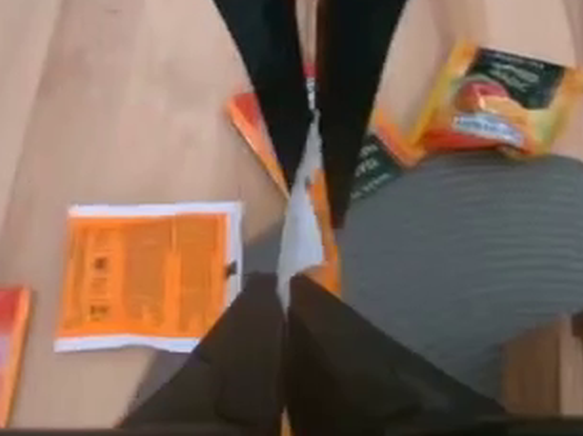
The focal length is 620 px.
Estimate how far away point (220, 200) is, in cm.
28.3
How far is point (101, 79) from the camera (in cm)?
31.4
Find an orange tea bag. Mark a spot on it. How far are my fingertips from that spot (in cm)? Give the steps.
Where the fingertips would meet: at (285, 301), depth ≈ 10.9 cm
Orange tea bag: at (503, 96), depth ≈ 29.6 cm
Ahead = object depth − fingertip depth = 29.6 − 10.9 = 18.7 cm
Right of the fingertips ≈ 12.3 cm
Down from the fingertips ≈ -6.7 cm
Straight-line distance = √(ahead² + right² + down²) = √(18.7² + 12.3² + (-6.7)²) = 23.4 cm
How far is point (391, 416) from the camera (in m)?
0.060
